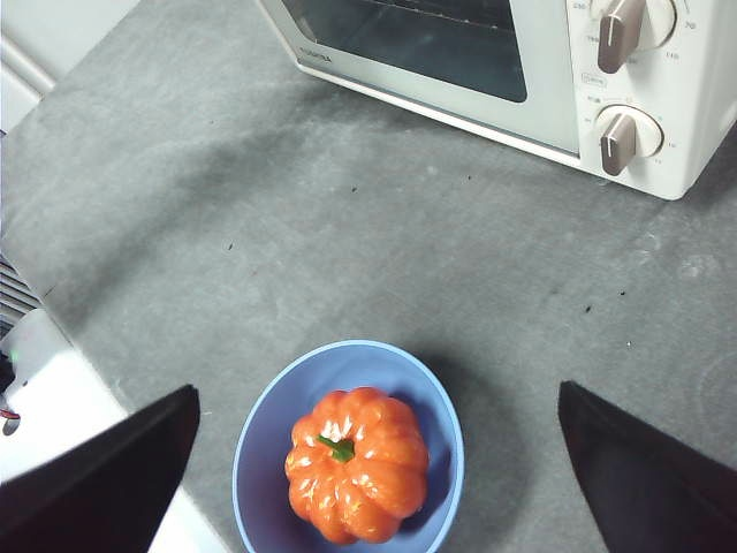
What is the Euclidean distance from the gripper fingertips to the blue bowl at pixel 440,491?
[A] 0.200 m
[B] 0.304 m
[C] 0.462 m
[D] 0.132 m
A
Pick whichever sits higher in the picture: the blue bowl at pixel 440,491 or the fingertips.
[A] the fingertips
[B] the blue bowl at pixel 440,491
A
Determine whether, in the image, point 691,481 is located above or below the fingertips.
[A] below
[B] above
A
